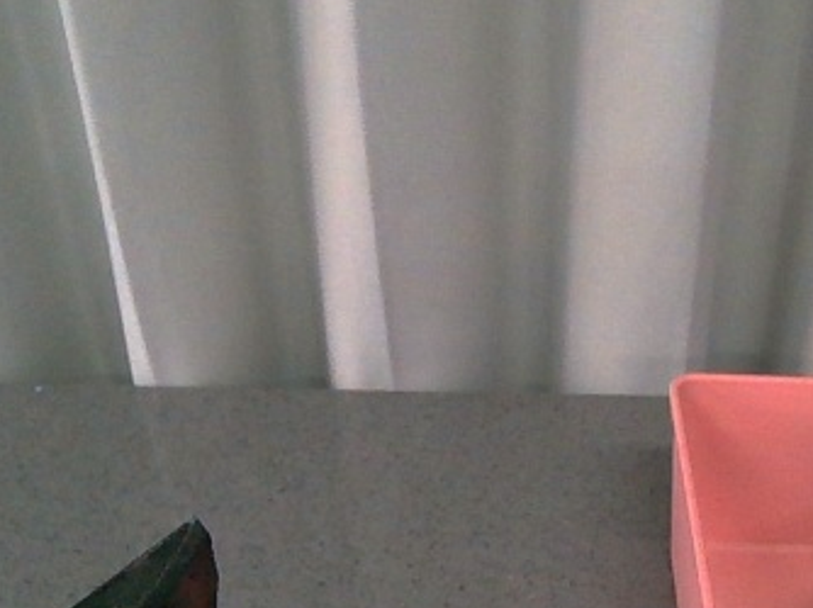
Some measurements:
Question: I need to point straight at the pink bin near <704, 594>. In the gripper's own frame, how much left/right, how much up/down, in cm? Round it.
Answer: right 6, down 19

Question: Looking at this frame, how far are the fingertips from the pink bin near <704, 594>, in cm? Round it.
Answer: 28

